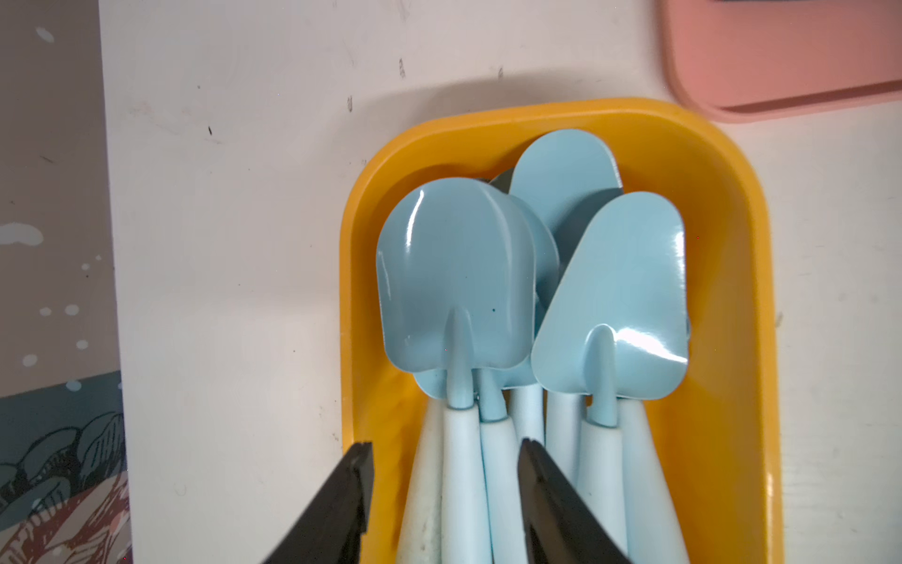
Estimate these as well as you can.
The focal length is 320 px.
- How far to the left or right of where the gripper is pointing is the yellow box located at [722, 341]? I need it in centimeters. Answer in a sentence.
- Lining my fingers up with the yellow box located at [722, 341] takes a sideways move of 11.1 centimeters right.
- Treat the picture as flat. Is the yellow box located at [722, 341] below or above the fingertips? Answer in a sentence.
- In the picture, the yellow box located at [722, 341] is above the fingertips.
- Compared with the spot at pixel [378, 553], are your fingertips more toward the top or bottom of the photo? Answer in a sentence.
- The fingertips are closer to the top edge than the spot at pixel [378, 553].
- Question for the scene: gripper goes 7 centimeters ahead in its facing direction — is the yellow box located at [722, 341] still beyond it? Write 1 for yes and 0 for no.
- 0
